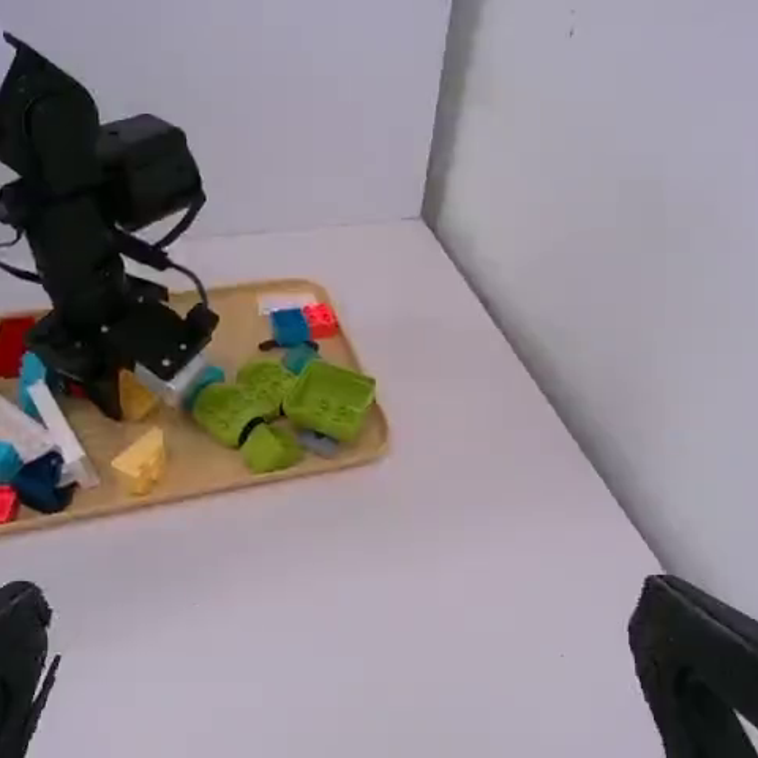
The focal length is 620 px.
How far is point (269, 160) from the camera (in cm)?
73.8
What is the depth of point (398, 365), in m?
0.626
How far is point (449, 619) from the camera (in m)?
0.434
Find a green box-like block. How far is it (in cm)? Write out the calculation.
Pixel: (329, 401)
Edges: (294, 387), (365, 412)
Size in the image = √((365 - 294)² + (412 - 387)²) = 75 px
Physical size ≈ 6.5 cm
Distance = focal length · physical size / size in the image = 620 · 6.5 / 75 = 53.7 cm
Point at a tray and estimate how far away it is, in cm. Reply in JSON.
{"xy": [202, 466], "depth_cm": 51.4}
